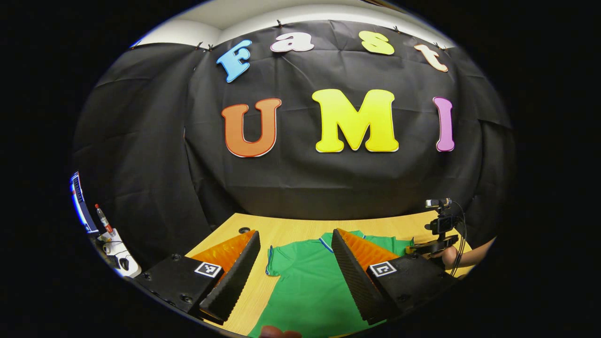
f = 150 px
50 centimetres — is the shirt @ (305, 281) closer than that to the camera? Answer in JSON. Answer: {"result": true}
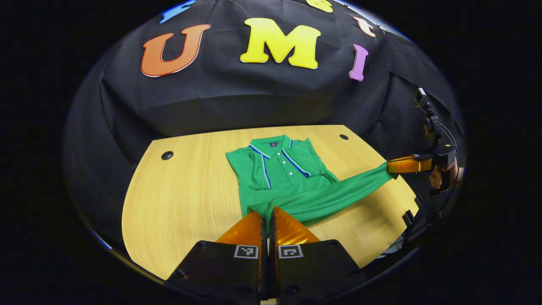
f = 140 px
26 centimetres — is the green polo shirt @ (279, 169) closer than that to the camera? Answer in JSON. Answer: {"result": false}
